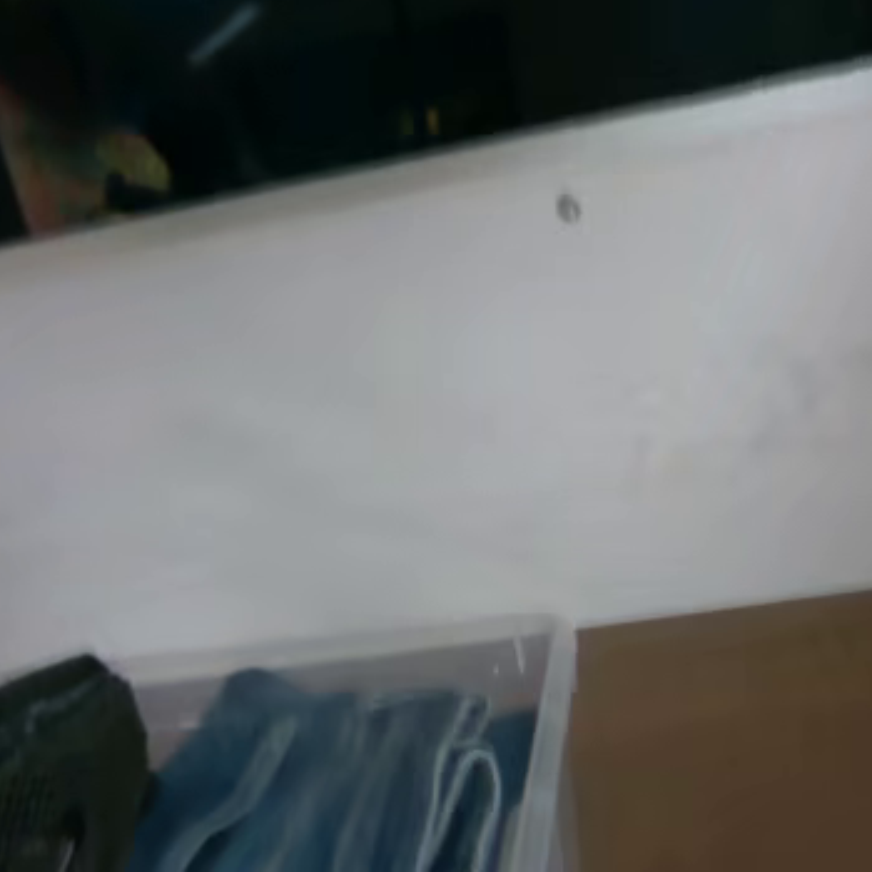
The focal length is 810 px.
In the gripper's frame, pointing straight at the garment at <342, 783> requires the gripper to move down.
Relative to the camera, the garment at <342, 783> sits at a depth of 13.5 in.
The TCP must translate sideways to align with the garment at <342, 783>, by 3.1 in to the left.
